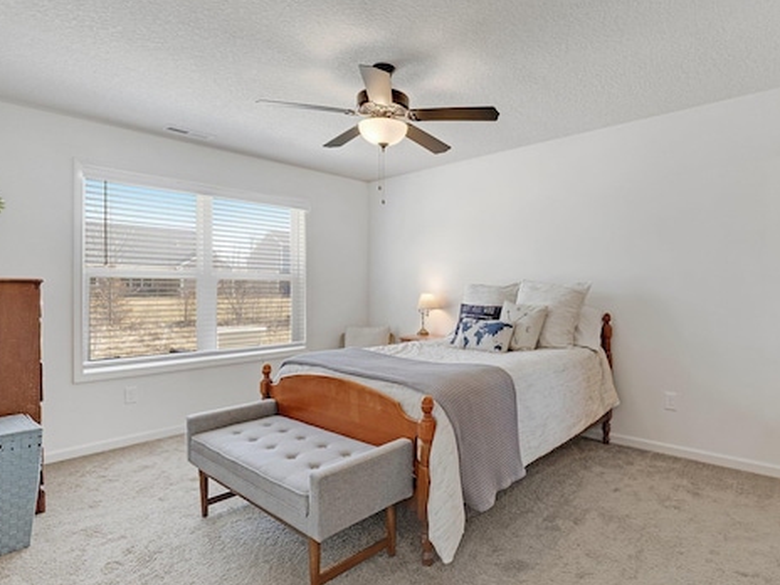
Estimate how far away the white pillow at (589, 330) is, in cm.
363.1
